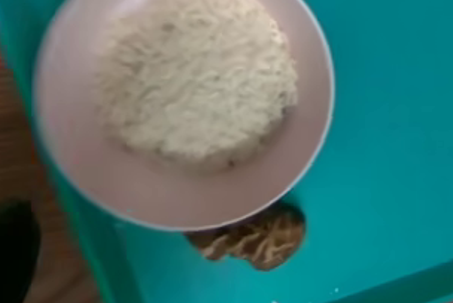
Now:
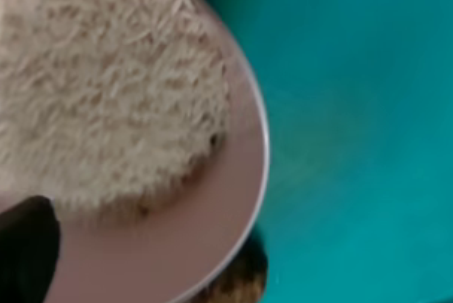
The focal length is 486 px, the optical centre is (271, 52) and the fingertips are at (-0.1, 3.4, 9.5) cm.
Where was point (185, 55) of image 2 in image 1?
[272, 54]
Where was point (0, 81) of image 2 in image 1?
[154, 65]
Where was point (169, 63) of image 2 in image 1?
[262, 58]
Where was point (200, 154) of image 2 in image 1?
[276, 120]
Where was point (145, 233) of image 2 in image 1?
[232, 176]
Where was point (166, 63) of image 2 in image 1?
[260, 58]
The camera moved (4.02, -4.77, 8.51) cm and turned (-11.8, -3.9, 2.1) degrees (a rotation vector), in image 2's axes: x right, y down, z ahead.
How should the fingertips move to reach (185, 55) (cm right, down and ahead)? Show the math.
Same point in image 1: (272, 54)
Lens distortion: small
Corrected for the turn = (272, 54) rotated by (11.8, 3.9, -2.1) degrees = (304, -48)
Disparity in x = 304 - 185 = 119 px
Pixels from centre = 304 - 271 = 33 px
Depth = (focal length × move right - pixels from centre × move ahead) / disparity = (486 × 4.02 - 33 × 8.51) / 119 = (1953.72 - 280.83) / 119 = 1672.89 / 119 = 14.1 cm
Right of the camera = (x - centre x) × depth / focal length = (185 - 271) × 14.1 / 486 = -2.5 cm
Down from the camera = (y - centre y) × depth / focal length = (55 - 52) × 14.1 / 486 = 0.1 cm
From the fingertips = (right, down, depth) - fingertips = (-2.5, 0.1, 14.1) - (-0.1, 3.4, 9.5) = (-2.4, -3.3, 4.6) cm
If I closed now, would that point be between the fingertips? no
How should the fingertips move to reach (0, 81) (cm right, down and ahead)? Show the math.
Same point in image 1: (154, 65)
Lens distortion: small
Corrected for the turn = (154, 65) rotated by (11.8, 3.9, -2.1) degrees = (186, -32)
Disparity in x = 186 - 0 = 186 px
Pixels from centre = 186 - 271 = -85 px
Depth = (focal length × move right - pixels from centre × move ahead) / disparity = (486 × 4.02 - (-85) × 8.51) / 186 = (1953.72 - (-723.35)) / 186 = 2677.07 / 186 = 14.4 cm
Right of the camera = (x - centre x) × depth / focal length = (0 - 271) × 14.4 / 486 = -8.0 cm
Down from the camera = (y - centre y) × depth / focal length = (81 - 52) × 14.4 / 486 = 0.9 cm
From the fingertips = (right, down, depth) - fingertips = (-8.0, 0.9, 14.4) - (-0.1, 3.4, 9.5) = (-7.9, -2.5, 4.9) cm
If I closed now, would that point be between the fingertips? no
